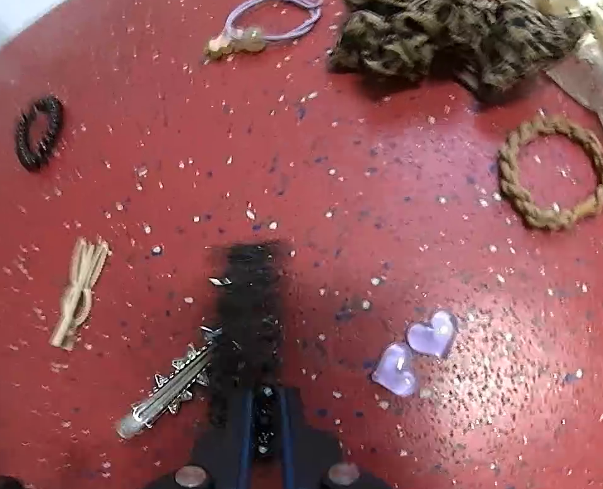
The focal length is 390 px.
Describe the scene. Various hair accessories are spread out on a red speckled surface, including hair ties, a patterned scrunchie, a silver clip and a pair of purple hearts. A dark gripper reaches in from the bottom, with a blurry black object at its jaws.
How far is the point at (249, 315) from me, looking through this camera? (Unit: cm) 13.2
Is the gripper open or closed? The gripper looks nearly closed, with its jaws around a black object.
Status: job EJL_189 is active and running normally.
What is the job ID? EJL_189
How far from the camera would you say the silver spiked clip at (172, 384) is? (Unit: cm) 13.3
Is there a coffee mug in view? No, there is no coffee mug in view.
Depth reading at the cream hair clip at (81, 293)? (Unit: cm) 16.1
